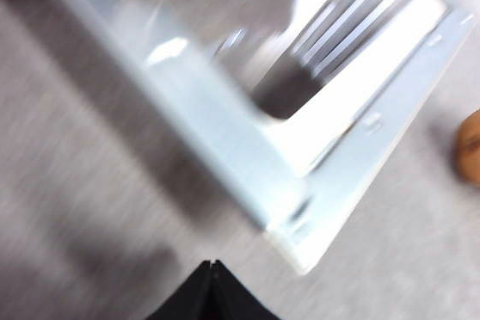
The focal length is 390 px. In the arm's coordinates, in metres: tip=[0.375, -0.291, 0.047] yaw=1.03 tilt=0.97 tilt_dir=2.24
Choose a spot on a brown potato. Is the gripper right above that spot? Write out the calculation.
Brown potato: at (467, 150)
Where the gripper would land: (176, 310)
Error right in the picture ≈ 0.208 m
Error up in the picture ≈ 0.131 m
Picture right, in the arm's axes = (cos(yaw), sin(yaw)) = (cos(1.03), sin(1.03)) = (0.515, 0.857)
Picture up, in the arm's axes = (-sin(yaw), cos(yaw)) = (-0.857, 0.515)
Move = error right × picture right + error up × picture up = 0.208 × (0.515, 0.857) + 0.131 × (-0.857, 0.515) = (-0.005, 0.246) m
New position = tip + move = (0.375, -0.291) + (-0.005, 0.246) = (0.370, -0.045) m
Distance to move = √((-0.005)² + 0.246²) = 0.246 m
Lined up (within 0.02 m)? 0.246 ≥ 0.02, so no
